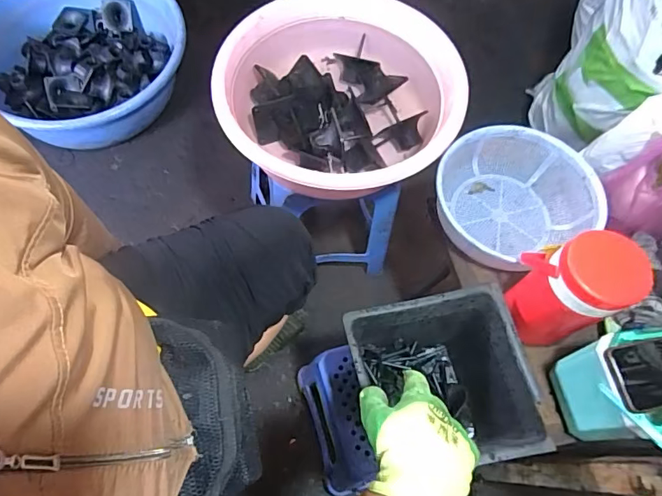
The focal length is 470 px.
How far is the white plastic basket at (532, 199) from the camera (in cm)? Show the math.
Edge pixels: (436, 198), (606, 198)
Actual span ≈ 29.8 cm
Apparent span = 606 - 436 = 170 px
Distance from the camera = focal length * actual span / apparent span = 470 * 29.8 / 170 = 82.4 cm
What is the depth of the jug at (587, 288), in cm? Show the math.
Edge pixels: (509, 310), (649, 257)
Actual span ≈ 21.4 cm
Apparent span = sqrt((649 - 509)^2 + (310 - 257)^2) = 150 px
Distance from the camera = focal length * actual span / apparent span = 470 * 21.4 / 150 = 67.1 cm
